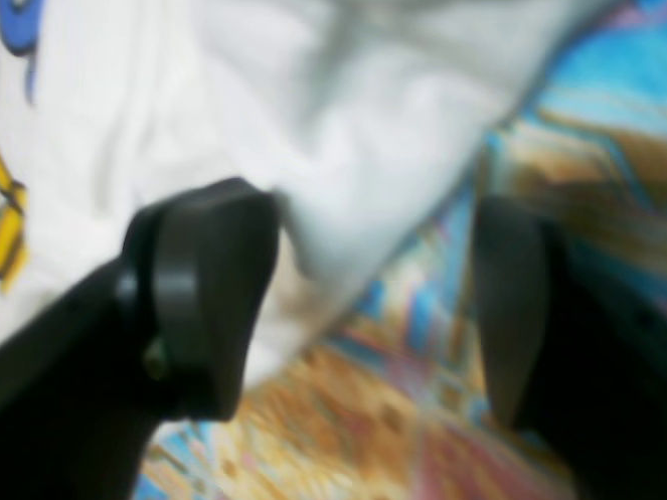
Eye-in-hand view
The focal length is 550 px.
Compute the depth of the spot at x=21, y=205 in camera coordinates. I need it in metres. 0.284 metres
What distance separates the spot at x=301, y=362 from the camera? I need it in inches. 7.4 inches
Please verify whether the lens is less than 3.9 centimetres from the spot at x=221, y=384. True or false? False
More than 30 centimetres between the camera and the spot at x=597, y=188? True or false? False
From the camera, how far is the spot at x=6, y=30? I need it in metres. 0.255 metres
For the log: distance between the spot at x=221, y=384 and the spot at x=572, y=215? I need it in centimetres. 8.6 centimetres
